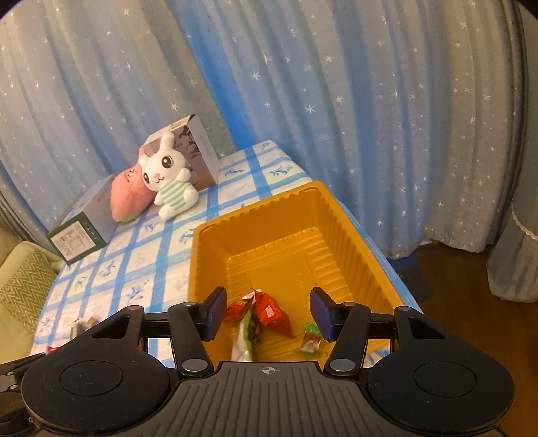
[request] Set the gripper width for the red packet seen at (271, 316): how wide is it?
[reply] I'd estimate 28 millimeters.
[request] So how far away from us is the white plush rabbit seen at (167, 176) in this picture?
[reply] Maybe 535 millimeters.
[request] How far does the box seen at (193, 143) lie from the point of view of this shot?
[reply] Depth: 575 millimeters.
